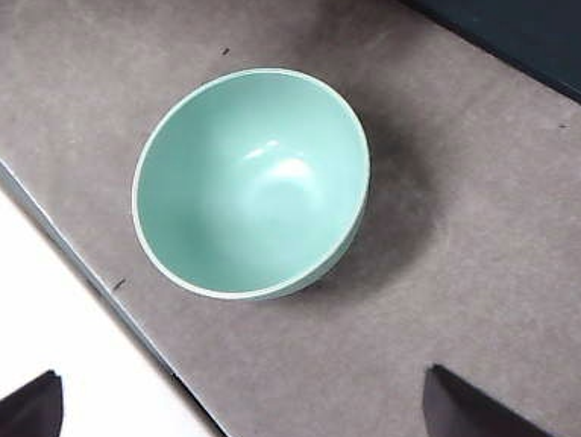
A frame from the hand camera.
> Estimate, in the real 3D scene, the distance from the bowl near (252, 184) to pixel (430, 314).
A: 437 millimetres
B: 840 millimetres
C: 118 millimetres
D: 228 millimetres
C
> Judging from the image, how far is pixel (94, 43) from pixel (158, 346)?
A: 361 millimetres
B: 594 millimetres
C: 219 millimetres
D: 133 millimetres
C
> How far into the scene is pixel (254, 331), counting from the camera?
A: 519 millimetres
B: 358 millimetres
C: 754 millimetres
B
